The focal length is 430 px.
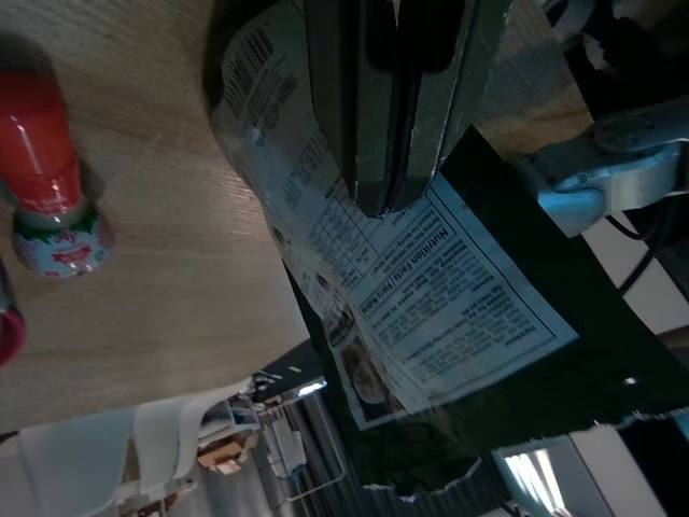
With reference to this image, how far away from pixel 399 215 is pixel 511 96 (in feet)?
0.698

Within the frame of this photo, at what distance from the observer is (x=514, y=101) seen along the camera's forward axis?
11.68 inches

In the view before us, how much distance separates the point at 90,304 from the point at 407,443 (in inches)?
10.65

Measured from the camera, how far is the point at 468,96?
0.072 metres

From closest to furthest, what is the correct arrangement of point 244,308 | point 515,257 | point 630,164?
1. point 515,257
2. point 630,164
3. point 244,308

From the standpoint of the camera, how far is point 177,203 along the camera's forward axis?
0.825 ft

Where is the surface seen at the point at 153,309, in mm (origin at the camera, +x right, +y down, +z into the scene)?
(-167, 36, 367)

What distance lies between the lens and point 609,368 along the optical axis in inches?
4.46

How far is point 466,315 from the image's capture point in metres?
0.127

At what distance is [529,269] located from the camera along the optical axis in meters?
0.118

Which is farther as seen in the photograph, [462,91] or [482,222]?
[482,222]

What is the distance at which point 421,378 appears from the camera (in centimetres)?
14.1

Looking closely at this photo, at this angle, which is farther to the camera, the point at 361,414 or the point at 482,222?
the point at 361,414

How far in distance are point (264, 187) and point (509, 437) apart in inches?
4.72

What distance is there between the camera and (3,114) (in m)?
0.146

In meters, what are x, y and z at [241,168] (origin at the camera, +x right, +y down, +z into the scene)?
(-0.045, -0.042, 0.182)

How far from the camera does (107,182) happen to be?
0.711 feet

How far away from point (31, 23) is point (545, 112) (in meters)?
0.317

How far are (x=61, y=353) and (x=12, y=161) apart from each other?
27.6 cm

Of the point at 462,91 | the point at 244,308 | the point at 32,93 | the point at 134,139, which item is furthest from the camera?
the point at 244,308

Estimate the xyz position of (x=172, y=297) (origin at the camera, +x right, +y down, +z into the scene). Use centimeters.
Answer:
(-14.7, 2.6, 36.1)

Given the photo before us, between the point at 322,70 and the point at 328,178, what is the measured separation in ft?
0.234

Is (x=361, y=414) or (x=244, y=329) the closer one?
(x=361, y=414)
